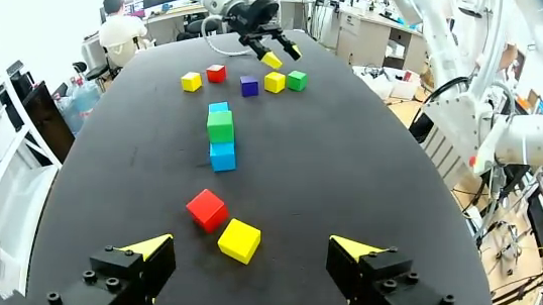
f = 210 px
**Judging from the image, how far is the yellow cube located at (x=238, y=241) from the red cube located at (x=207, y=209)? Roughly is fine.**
49 millimeters

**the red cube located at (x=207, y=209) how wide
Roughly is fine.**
35 millimeters

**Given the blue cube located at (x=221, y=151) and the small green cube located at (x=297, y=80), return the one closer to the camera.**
the blue cube

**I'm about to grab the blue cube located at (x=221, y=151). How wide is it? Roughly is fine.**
31 millimeters

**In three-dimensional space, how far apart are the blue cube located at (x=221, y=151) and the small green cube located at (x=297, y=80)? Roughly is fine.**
237 millimeters

